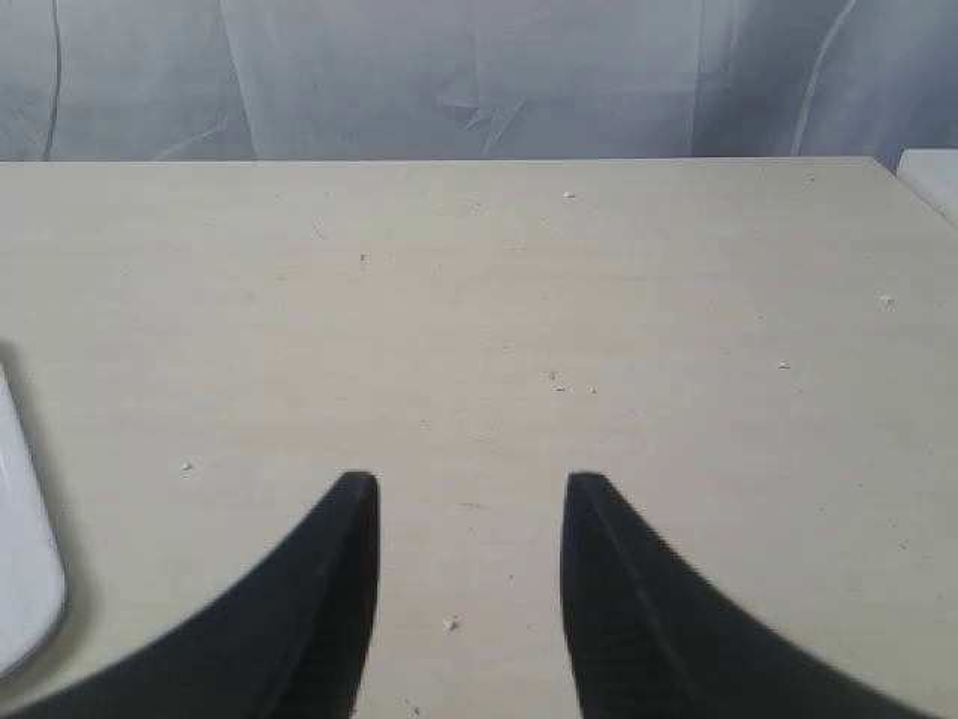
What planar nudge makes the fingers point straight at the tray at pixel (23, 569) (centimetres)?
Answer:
Left: 18.6 cm and down: 13.0 cm
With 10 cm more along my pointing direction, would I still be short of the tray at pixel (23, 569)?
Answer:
Yep
